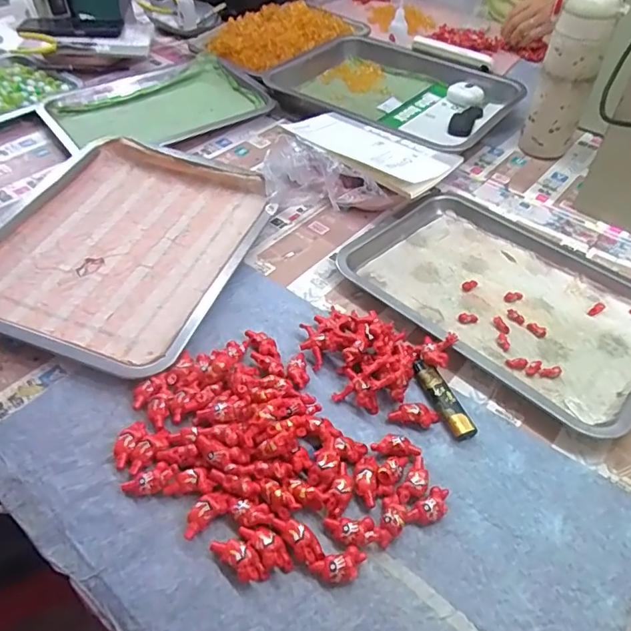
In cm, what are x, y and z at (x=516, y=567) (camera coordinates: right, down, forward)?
(14.0, 17.5, 35.6)

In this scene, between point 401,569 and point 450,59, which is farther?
point 450,59

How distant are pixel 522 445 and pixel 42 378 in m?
0.414

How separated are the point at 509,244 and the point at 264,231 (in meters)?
0.284

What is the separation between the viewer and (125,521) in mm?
368

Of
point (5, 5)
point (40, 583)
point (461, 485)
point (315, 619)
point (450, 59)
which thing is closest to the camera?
point (315, 619)

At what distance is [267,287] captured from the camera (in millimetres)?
538

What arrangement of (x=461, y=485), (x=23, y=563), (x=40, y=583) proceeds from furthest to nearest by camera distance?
(x=40, y=583) → (x=23, y=563) → (x=461, y=485)

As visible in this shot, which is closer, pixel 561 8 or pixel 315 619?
pixel 315 619

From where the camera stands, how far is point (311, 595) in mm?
340

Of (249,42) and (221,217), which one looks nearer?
(221,217)

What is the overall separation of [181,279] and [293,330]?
0.132 m

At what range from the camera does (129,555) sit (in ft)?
1.157

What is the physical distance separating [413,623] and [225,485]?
0.155m

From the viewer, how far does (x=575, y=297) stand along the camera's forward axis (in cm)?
53.6

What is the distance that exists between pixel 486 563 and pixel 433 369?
16.0cm

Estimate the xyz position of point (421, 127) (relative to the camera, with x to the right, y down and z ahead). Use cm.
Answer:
(15.9, -28.2, 77.2)

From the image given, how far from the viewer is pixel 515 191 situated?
673mm

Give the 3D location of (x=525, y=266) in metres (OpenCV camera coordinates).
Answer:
(0.234, -0.055, 0.571)

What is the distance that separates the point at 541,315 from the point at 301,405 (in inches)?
10.47

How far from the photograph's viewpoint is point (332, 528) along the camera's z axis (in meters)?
0.362

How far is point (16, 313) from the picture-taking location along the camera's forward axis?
1.632ft

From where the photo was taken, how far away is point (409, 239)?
603 mm
